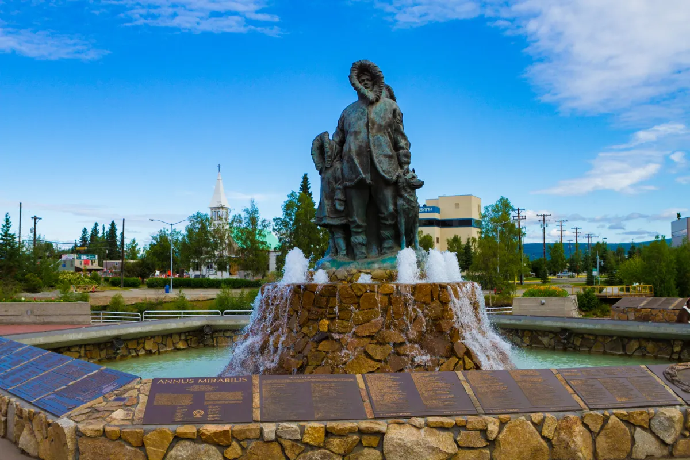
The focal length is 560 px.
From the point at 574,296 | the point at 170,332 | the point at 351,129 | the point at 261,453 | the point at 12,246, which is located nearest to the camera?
the point at 261,453

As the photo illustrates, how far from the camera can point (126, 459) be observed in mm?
4352

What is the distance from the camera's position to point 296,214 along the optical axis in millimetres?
42344

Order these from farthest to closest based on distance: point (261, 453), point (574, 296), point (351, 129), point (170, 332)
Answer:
1. point (574, 296)
2. point (170, 332)
3. point (351, 129)
4. point (261, 453)

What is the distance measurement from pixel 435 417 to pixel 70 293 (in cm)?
2262

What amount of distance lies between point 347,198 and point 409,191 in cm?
101

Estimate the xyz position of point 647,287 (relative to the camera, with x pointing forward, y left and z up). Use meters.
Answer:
(29.12, -15.65, -2.96)

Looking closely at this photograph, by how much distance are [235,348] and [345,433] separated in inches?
180

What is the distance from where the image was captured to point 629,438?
4.77 metres

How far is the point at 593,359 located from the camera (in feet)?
34.6

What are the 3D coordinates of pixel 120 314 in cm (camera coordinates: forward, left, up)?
(1833, 730, -274)

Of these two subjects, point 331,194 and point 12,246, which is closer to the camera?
point 331,194

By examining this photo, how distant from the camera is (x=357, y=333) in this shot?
7312 mm

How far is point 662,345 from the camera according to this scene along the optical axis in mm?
10898

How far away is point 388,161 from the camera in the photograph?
8.88 m

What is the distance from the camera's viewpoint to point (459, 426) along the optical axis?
15.0 feet

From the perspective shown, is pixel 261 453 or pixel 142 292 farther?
pixel 142 292

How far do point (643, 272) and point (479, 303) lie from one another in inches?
1029

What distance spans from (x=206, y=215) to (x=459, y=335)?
52188mm

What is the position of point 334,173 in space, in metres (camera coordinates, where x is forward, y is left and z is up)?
(9.32, 0.18, 0.93)

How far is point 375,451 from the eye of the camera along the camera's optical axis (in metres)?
4.47

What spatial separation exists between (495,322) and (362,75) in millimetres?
6682

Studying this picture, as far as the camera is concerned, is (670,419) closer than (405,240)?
Yes
